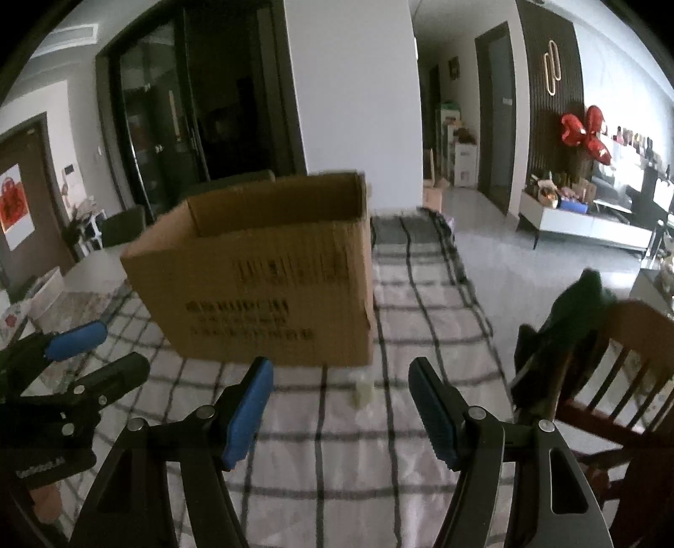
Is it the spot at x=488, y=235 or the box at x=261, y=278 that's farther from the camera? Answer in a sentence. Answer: Given the spot at x=488, y=235 and the box at x=261, y=278, the farther one from the lens is the spot at x=488, y=235.
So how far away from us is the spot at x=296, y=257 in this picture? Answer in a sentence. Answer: Looking through the camera, the spot at x=296, y=257 is about 17.0 centimeters away.
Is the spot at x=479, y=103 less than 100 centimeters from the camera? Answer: no
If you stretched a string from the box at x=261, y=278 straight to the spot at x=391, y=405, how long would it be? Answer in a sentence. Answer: The segment joining the box at x=261, y=278 and the spot at x=391, y=405 has a length of 15.5 centimeters.
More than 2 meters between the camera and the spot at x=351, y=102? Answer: no
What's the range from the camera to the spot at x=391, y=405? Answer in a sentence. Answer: From where the picture was taken, the spot at x=391, y=405 is about 21.4 centimeters away.
